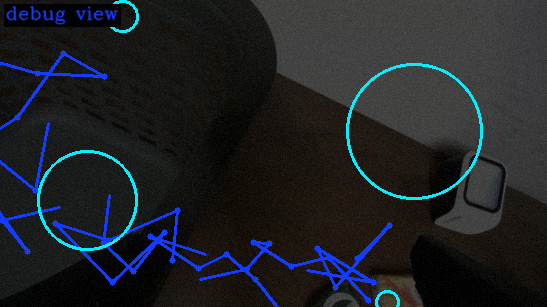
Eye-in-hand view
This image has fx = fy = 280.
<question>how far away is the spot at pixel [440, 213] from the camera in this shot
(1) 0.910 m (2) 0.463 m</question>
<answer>2</answer>
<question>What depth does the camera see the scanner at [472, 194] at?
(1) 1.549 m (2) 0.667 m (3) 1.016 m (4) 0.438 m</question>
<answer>4</answer>
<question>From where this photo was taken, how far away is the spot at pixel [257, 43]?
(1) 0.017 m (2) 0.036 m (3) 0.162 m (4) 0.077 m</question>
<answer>3</answer>
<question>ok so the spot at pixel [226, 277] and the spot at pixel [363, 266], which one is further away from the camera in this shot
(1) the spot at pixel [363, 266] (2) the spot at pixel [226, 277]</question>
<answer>1</answer>
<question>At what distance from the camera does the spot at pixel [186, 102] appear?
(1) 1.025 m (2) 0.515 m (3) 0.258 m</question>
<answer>3</answer>
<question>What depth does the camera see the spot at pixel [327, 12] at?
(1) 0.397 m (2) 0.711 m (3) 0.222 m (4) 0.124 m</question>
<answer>1</answer>
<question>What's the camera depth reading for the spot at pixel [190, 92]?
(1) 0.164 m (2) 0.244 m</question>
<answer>2</answer>
